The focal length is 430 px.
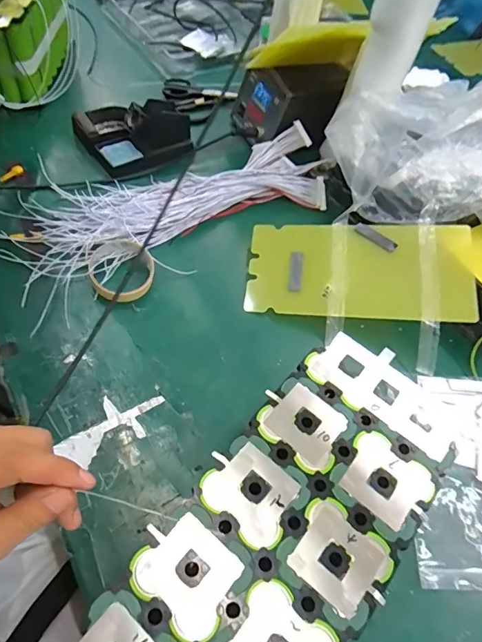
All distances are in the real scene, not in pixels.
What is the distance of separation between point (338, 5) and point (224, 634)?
1280 mm

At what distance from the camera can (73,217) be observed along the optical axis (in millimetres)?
588

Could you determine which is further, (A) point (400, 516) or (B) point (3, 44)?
(B) point (3, 44)

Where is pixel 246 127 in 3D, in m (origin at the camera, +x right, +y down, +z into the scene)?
(0.005, -0.311, 0.719)

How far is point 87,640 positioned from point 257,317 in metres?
0.40

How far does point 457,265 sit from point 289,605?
45.1 cm

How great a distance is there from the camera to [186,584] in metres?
0.26

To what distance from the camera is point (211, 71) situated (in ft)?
3.00

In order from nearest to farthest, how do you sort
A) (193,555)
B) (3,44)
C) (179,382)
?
(193,555) < (179,382) < (3,44)

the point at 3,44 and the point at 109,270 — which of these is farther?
the point at 3,44

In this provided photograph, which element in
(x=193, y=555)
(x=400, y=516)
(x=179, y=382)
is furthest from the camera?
(x=179, y=382)

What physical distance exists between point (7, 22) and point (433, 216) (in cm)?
69.4

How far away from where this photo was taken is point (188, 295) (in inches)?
22.25

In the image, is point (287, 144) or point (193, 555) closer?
point (193, 555)

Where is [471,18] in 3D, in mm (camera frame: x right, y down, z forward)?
(542, -721, 1146)

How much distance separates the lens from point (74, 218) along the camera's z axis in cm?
58.6

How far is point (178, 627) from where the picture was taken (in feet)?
0.81

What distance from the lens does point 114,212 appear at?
1.956 feet

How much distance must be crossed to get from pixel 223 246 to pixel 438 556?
44.7 centimetres

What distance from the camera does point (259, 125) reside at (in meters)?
0.73

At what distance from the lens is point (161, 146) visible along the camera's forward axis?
2.266ft

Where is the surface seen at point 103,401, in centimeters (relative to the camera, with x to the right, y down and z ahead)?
(-15.5, 9.0, 46.2)
